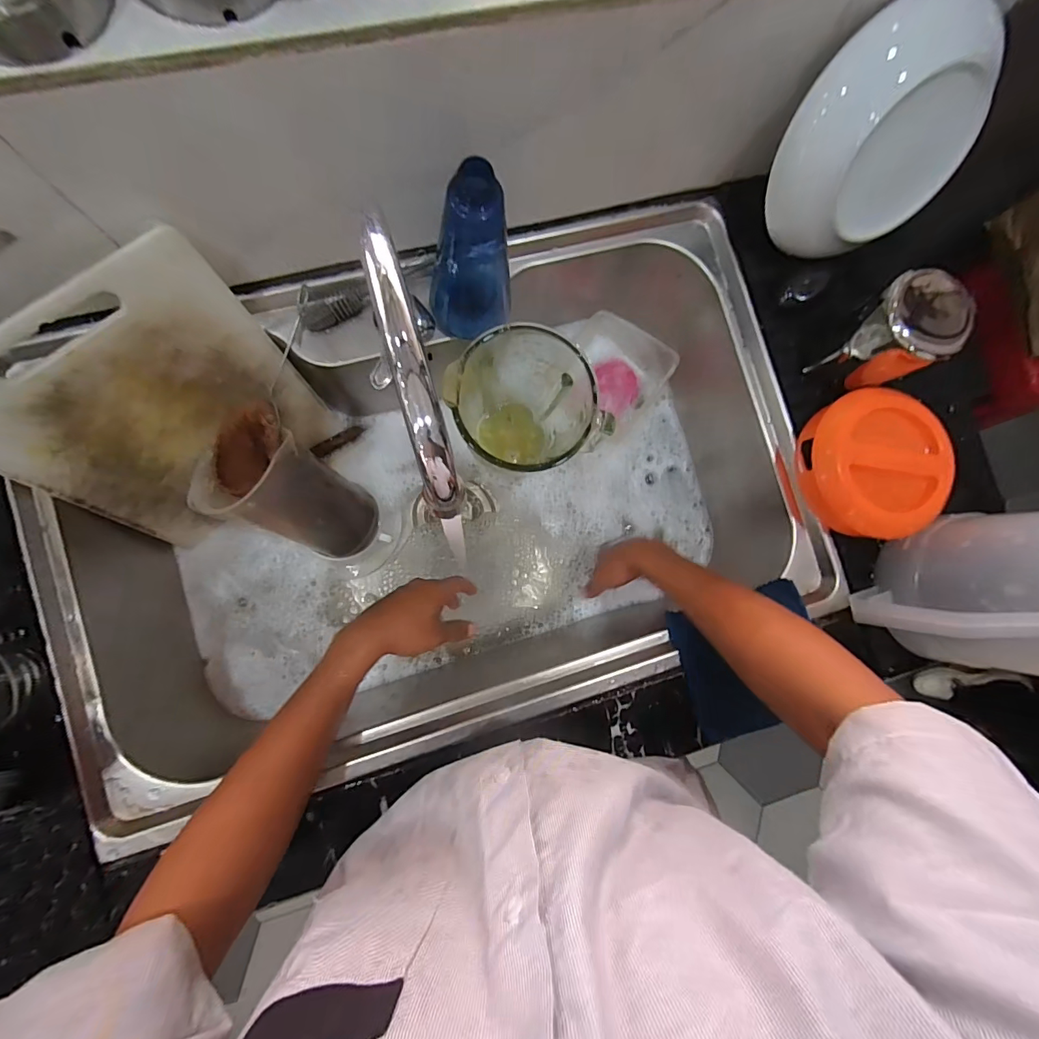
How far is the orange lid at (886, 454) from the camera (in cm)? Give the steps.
Edge pixels: (796, 463), (955, 463)
Actual span: about 16.6 cm
Span in the image = 955 - 796 = 159 px
Focal length: about 470 px
Depth = focal length * actual span / span in the image = 470 * 16.6 / 159 = 49.1 cm
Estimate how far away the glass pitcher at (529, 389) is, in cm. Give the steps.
Edge pixels: (444, 397), (598, 397)
Actual span: about 18.3 cm
Span in the image = 598 - 444 = 154 px
Depth = focal length * actual span / span in the image = 470 * 18.3 / 154 = 55.9 cm
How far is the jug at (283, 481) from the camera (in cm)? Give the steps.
Edge pixels: (197, 465), (379, 527)
Actual span: about 22.9 cm
Span in the image = sqrt((379 - 197)^2 + (527 - 465)^2) = 192 px
Depth = focal length * actual span / span in the image = 470 * 22.9 / 192 = 56.1 cm
